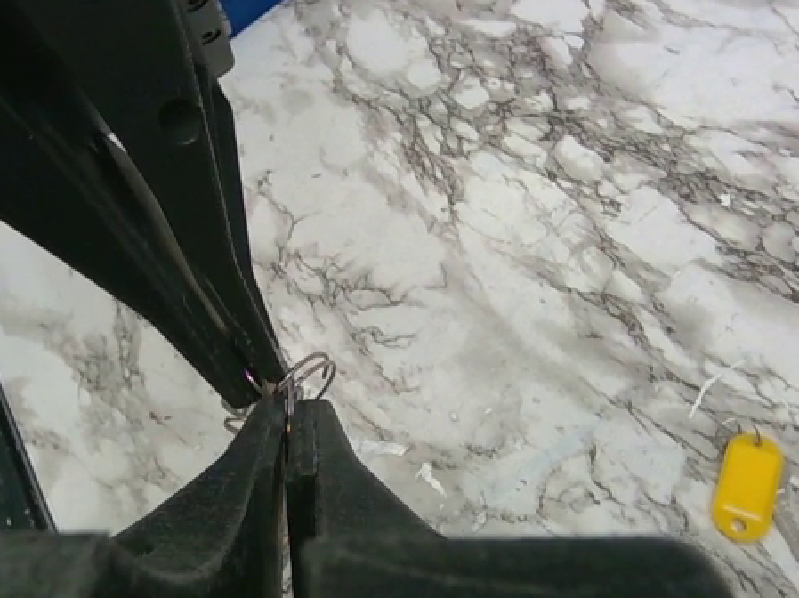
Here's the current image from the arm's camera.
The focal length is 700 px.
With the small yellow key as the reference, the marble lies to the left in the picture.
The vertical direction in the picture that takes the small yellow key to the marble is up.
